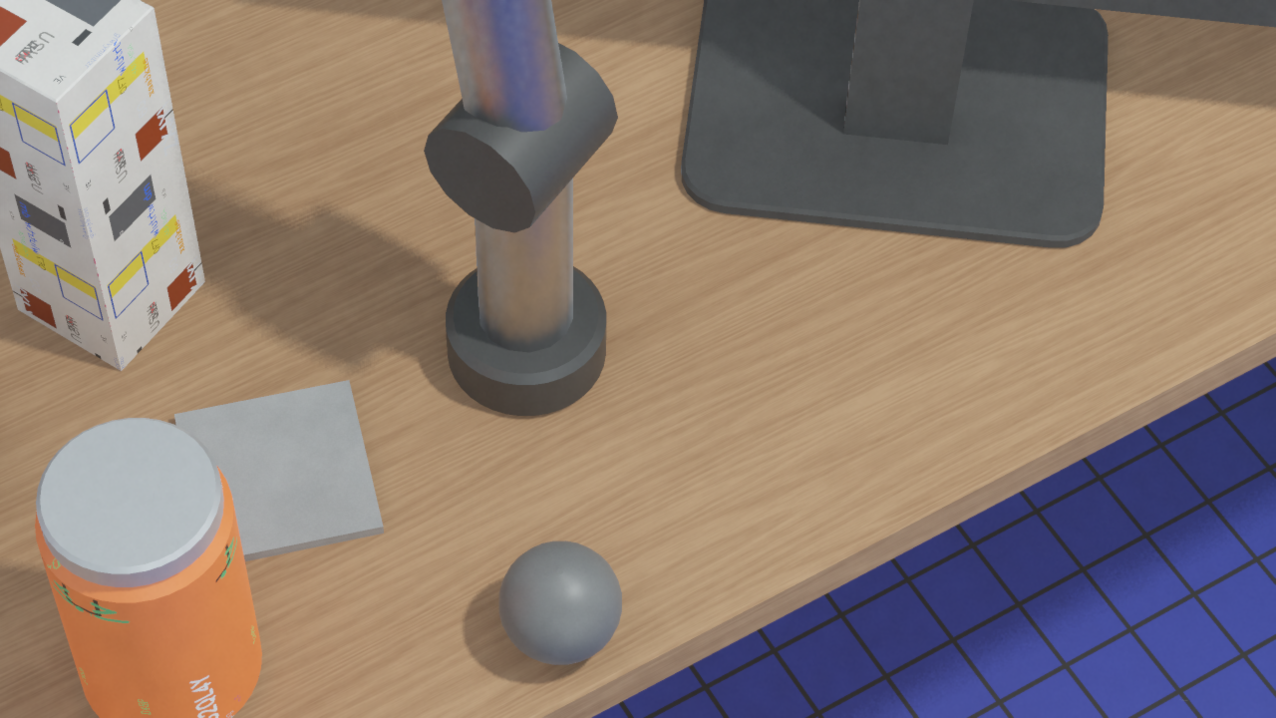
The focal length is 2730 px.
Quick one: the jar located at 149,572 nearer the lens than the surface at 816,212?
[a] No
[b] Yes
b
Looking at this photo, what's the depth of the tile located at 292,468?
[a] 1.91 meters
[b] 1.31 meters
b
If you measured from the camera, would the box located at 92,175 or the surface at 681,145 be closer?
[a] the box located at 92,175
[b] the surface at 681,145
a
what depth is the surface at 690,274 at
[a] 2.11 meters
[b] 1.39 meters
b
